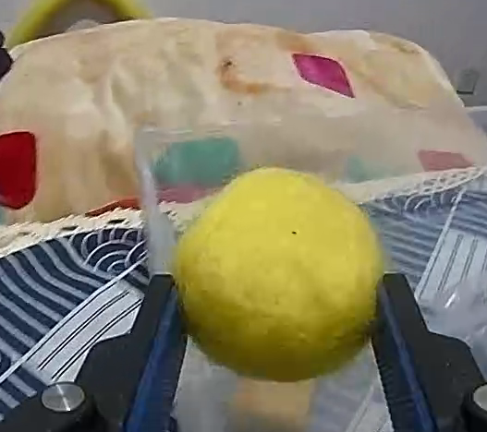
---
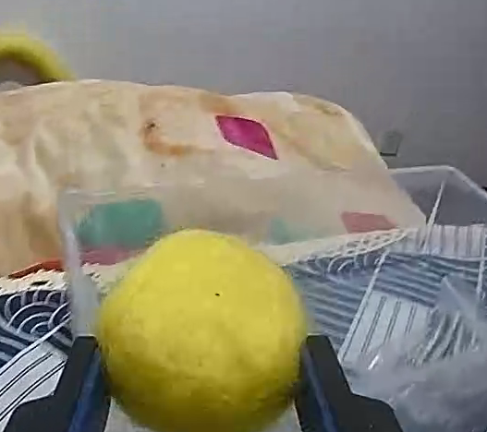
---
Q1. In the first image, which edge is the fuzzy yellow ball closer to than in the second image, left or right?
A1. right

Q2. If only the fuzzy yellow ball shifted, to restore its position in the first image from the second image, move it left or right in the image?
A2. right

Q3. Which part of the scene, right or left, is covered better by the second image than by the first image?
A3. right

